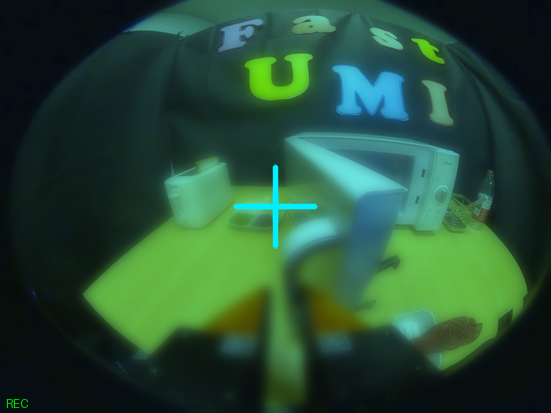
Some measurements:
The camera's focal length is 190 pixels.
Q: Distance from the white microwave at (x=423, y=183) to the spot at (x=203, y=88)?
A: approx. 100.5 cm
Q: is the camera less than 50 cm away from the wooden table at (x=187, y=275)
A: yes
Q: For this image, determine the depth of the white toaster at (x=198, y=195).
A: approx. 47.3 cm
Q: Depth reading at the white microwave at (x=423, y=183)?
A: approx. 33.6 cm
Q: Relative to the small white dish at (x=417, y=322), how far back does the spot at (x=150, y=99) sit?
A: approx. 44.4 cm
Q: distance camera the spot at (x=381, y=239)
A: approx. 9.6 cm
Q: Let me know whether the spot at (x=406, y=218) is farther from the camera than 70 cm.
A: no
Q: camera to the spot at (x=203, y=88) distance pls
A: approx. 70.4 cm
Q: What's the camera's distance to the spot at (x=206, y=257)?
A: approx. 38.5 cm
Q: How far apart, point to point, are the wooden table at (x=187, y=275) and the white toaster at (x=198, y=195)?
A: approx. 24.4 cm
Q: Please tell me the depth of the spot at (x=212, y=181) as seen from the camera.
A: approx. 52.6 cm
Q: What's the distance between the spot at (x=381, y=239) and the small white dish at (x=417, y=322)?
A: approx. 23.7 cm
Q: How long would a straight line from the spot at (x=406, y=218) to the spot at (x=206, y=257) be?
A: approx. 49.2 cm
